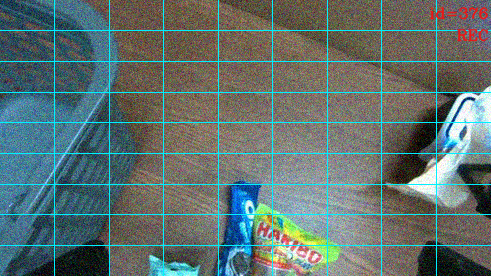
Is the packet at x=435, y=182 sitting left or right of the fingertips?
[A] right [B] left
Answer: [A]
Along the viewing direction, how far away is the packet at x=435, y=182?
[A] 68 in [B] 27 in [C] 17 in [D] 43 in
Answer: [C]
